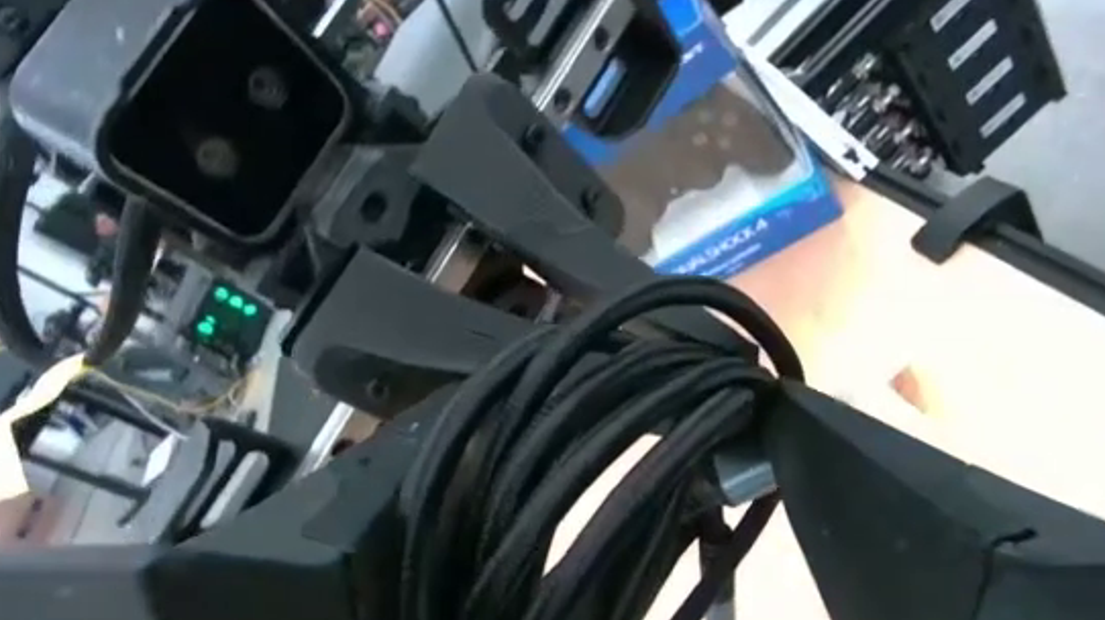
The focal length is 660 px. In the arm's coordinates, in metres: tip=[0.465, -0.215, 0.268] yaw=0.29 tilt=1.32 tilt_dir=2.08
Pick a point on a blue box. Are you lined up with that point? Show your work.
Blue box: pixel (716, 129)
Going straight down, the gripper lands at: (623, 421)
Offset right in the image ~ 0.003 m
Offset up in the image ~ 0.335 m
Image right, in the arm's axes = (cos(yaw), sin(yaw)) = (cos(0.29), sin(0.29)) = (0.958, 0.286)
Image up, in the arm's axes = (-sin(yaw), cos(yaw)) = (-0.286, 0.958)
Move = offset right * image right + offset up * image up = 0.003 * (0.958, 0.286) + 0.335 * (-0.286, 0.958) = (-0.093, 0.322) m
Goal = tip + move = (0.465, -0.215) + (-0.093, 0.322) = (0.372, 0.107) m
Length of the move = sqrt((-0.093)**2 + 0.322**2) = 0.335 m
Lined up (within 0.02 m)? 0.335 >= 0.02, so no
